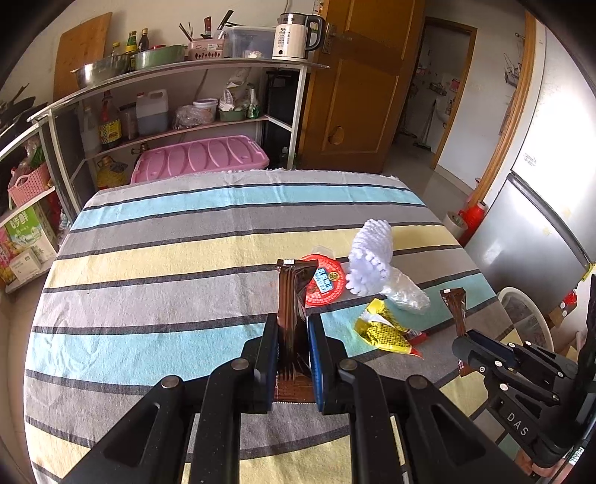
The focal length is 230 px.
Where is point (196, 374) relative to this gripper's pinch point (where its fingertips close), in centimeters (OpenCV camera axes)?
(-7.1, 4.7, 0.8)

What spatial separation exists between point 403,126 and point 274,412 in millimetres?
3469

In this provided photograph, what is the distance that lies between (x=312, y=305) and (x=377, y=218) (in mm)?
174

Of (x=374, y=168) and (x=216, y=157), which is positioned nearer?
(x=216, y=157)

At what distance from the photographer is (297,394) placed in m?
0.097

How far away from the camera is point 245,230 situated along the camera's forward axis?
0.805ft

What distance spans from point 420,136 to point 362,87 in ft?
8.548

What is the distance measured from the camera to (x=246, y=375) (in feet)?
0.242

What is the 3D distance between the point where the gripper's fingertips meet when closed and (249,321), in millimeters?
59

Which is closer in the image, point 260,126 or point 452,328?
point 452,328

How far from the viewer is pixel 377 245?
0.179 metres

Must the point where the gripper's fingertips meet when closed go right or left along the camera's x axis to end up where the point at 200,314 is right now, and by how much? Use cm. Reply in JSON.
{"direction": "left", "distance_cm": 7.7}

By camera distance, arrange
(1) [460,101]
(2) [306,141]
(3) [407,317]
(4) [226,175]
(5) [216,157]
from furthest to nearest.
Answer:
(1) [460,101] → (2) [306,141] → (5) [216,157] → (4) [226,175] → (3) [407,317]

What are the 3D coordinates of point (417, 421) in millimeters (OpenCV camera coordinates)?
(37, 48, 49)

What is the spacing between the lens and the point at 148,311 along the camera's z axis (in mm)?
163

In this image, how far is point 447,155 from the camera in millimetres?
1926

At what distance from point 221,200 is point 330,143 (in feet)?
3.701

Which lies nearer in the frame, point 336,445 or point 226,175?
point 336,445

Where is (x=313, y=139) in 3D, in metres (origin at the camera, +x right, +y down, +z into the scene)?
(0.099, -0.656, 1.115)

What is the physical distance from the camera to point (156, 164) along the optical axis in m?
0.718

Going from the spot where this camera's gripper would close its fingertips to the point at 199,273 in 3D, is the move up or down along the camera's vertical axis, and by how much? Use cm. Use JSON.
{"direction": "up", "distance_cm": 2.3}

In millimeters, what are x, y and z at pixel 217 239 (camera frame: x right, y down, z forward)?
(-82, -22, 230)

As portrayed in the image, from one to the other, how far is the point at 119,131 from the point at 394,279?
1.173 metres

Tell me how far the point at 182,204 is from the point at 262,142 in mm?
1148

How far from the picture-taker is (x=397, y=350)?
0.501ft

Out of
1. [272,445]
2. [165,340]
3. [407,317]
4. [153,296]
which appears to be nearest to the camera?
[272,445]

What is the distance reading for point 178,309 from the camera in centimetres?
17.1
